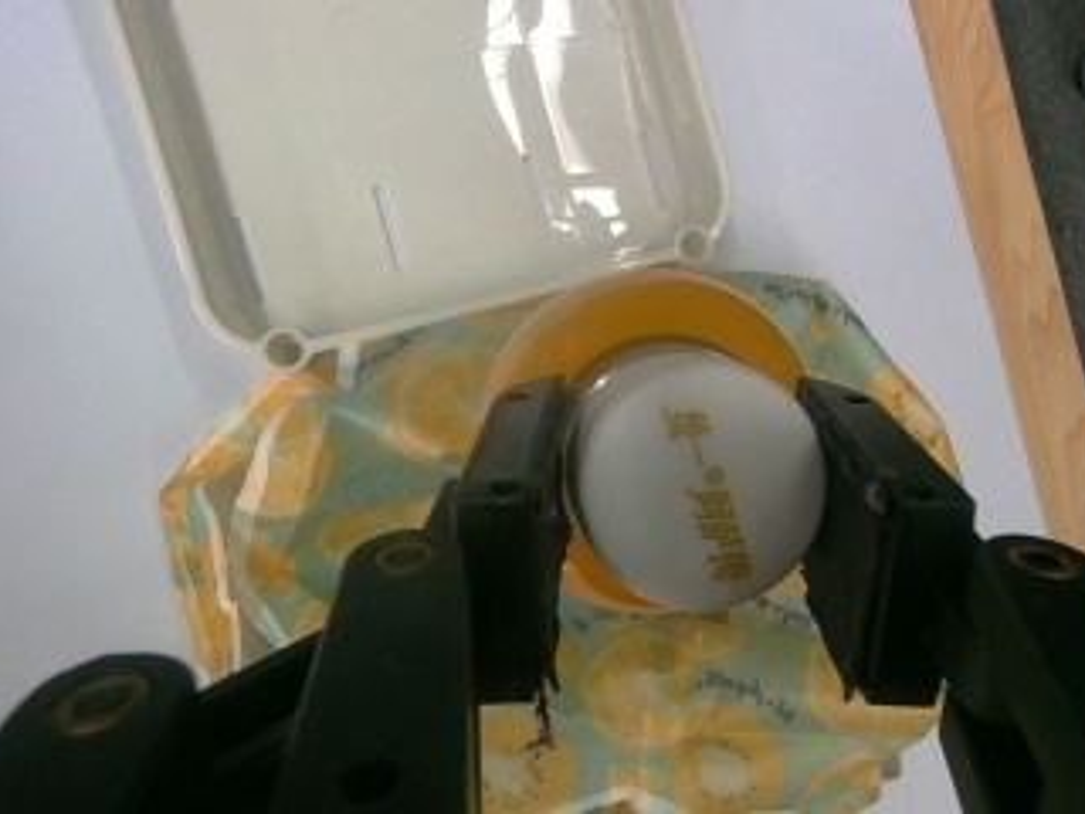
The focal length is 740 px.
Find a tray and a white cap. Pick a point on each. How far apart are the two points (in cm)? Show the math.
Tray: at (232, 286), depth ≈ 28.1 cm
White cap: at (696, 476), depth ≈ 9.0 cm
Gap in the image plane ≈ 16.4 cm
Depth gap = 28.1 − 9.0 = 19.1 cm
Straight-line distance = √(gap in the image plane² + depth gap²) = √(16.4² + 19.1²) = 25.2 cm
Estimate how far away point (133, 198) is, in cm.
27.4
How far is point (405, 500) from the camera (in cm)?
27.2
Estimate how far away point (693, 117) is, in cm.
30.7
